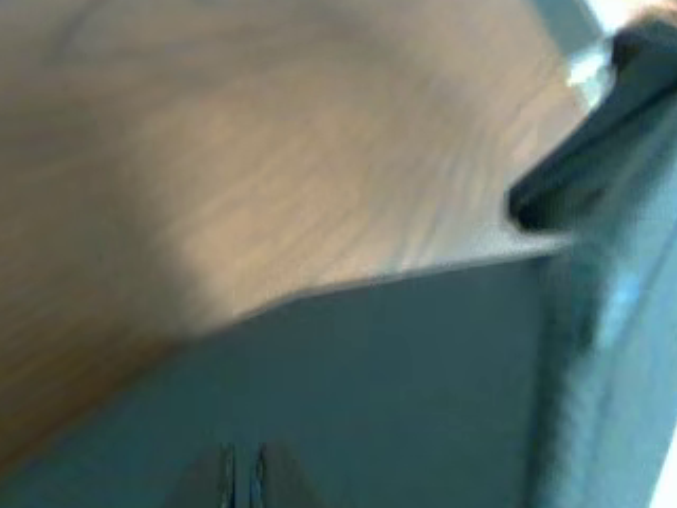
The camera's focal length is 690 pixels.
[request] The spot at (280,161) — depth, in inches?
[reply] 18.9
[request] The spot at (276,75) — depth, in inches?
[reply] 20.0
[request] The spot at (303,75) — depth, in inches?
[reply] 20.9
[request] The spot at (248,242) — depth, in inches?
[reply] 17.1
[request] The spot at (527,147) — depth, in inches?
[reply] 30.3
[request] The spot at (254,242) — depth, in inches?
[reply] 17.3
